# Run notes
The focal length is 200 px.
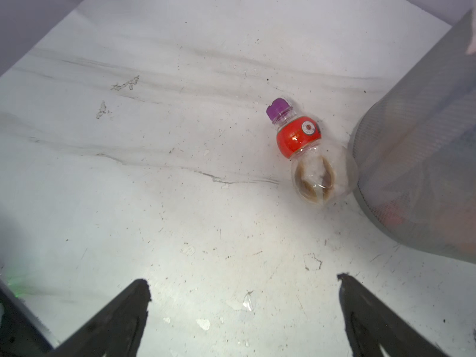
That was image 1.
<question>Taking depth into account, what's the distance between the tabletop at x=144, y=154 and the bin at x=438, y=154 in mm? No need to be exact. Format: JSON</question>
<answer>{"answer_mm": 326}</answer>
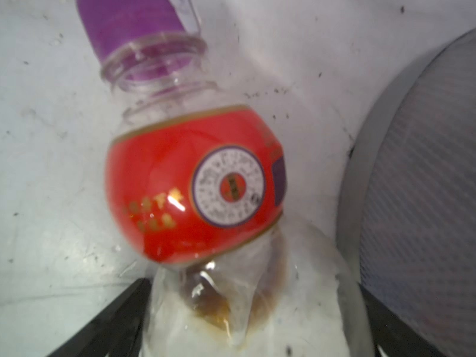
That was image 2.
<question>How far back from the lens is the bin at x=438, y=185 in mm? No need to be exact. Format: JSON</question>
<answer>{"answer_mm": 73}</answer>
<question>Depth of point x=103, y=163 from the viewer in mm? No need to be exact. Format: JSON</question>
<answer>{"answer_mm": 87}</answer>
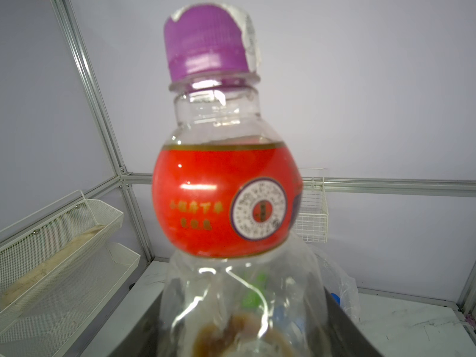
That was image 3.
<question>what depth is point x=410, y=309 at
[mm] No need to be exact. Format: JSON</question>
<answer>{"answer_mm": 633}</answer>
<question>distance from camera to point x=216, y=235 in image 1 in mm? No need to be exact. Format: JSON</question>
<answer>{"answer_mm": 274}</answer>
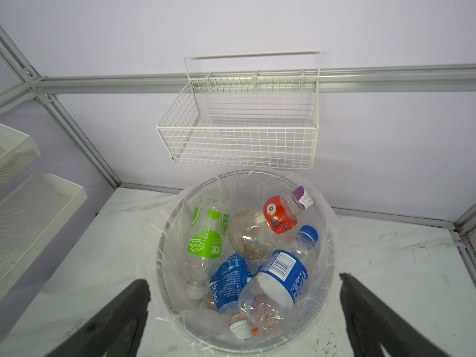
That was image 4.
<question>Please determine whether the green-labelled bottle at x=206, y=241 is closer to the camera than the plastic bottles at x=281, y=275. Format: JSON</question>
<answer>{"answer": false}</answer>
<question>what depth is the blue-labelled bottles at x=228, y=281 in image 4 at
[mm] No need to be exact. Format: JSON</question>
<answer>{"answer_mm": 324}</answer>
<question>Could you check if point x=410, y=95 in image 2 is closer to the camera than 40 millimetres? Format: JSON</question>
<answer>{"answer": false}</answer>
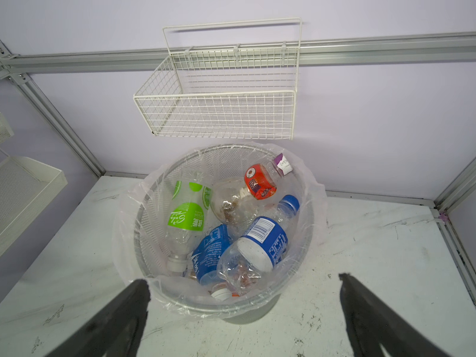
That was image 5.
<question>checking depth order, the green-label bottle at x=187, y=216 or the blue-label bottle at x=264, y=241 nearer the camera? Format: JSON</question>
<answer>{"answer": "blue-label bottle"}</answer>
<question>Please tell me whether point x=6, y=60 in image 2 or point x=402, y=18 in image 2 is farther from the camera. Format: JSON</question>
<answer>{"answer": "point x=402, y=18 in image 2"}</answer>
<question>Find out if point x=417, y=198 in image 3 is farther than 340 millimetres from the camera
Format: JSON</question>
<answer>{"answer": true}</answer>
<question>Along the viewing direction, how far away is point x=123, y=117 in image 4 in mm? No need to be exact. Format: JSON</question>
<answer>{"answer_mm": 592}</answer>
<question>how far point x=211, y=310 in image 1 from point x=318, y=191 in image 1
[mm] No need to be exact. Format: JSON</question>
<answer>{"answer_mm": 203}</answer>
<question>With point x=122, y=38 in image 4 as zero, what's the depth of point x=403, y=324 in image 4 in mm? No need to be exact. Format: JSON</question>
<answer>{"answer_mm": -360}</answer>
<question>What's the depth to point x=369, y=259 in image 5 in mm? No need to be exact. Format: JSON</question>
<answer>{"answer_mm": 494}</answer>
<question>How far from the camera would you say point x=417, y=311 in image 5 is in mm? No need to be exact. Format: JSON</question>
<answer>{"answer_mm": 421}</answer>
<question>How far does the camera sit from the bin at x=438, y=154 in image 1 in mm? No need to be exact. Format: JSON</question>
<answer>{"answer_mm": 148}</answer>
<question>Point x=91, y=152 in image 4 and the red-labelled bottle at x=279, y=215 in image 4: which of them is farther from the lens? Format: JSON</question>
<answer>{"answer": "point x=91, y=152 in image 4"}</answer>
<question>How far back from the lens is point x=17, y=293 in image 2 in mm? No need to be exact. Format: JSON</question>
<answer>{"answer_mm": 86}</answer>
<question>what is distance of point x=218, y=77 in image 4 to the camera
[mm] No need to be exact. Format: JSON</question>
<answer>{"answer_mm": 413}</answer>
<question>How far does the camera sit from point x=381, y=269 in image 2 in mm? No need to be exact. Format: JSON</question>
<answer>{"answer_mm": 94}</answer>
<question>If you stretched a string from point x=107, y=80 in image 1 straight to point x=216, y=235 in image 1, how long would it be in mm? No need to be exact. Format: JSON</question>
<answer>{"answer_mm": 289}</answer>
